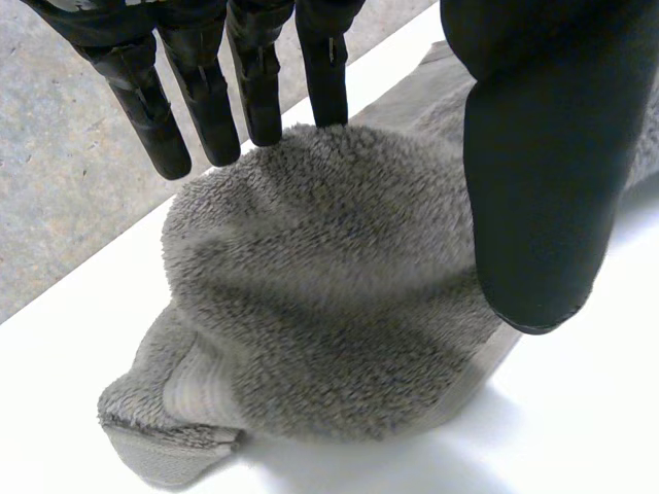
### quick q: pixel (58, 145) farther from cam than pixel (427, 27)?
No

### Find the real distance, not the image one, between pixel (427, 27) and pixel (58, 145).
Approx. 65.7 cm

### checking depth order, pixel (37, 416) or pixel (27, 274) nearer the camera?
Pixel (37, 416)

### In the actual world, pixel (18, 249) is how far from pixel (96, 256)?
Approx. 9.5 cm

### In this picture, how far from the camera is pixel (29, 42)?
Approx. 51.5 cm

